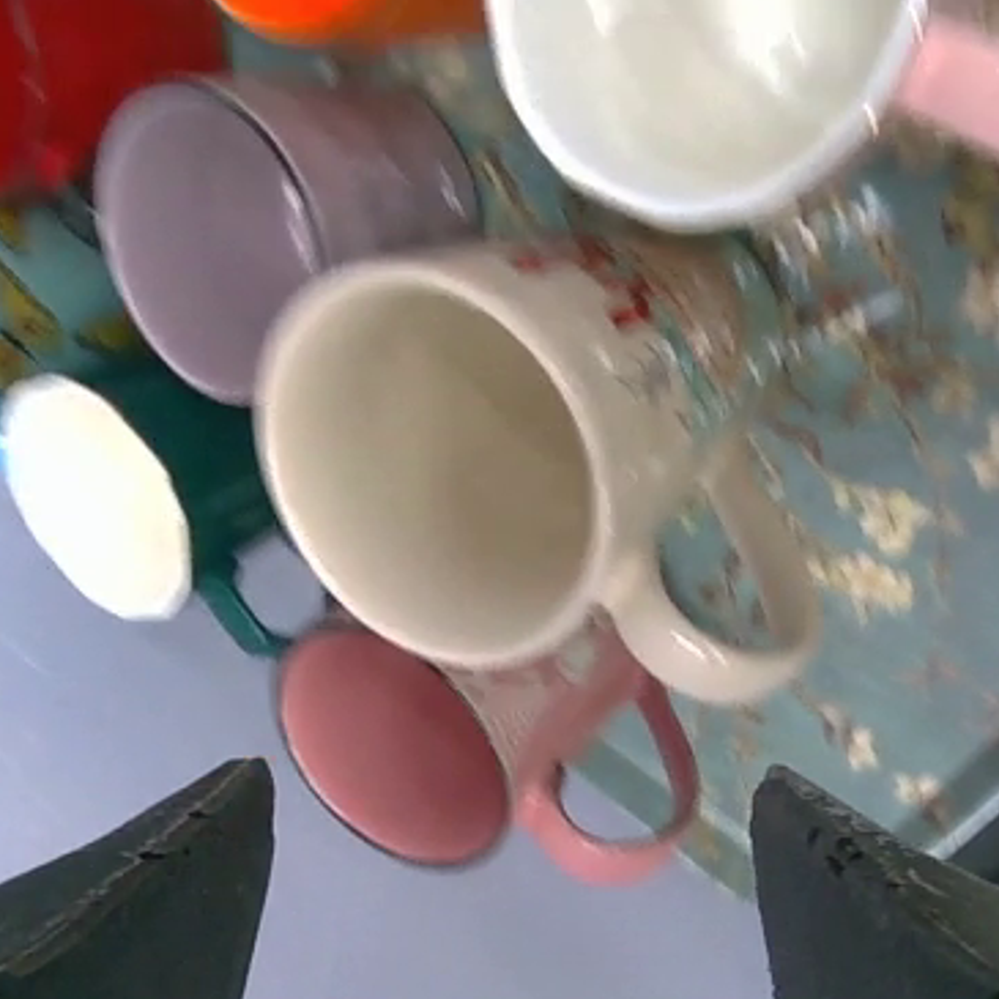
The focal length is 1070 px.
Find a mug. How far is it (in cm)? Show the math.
Position in the image: (239, 187)
Edge pixels: (127, 297), (400, 91)
Apparent size = √((400 − 127)² + (297 − 91)²) = 342 px
Physical size ≈ 10.5 cm
Depth = focal length × physical size ÷ apparent size = 1070 × 10.5 ÷ 342 = 32.9 cm
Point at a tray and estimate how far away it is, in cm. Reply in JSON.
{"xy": [959, 619], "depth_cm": 33.2}
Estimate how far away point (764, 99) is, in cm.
28.4
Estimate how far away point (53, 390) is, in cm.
32.9
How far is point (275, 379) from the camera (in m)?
0.24
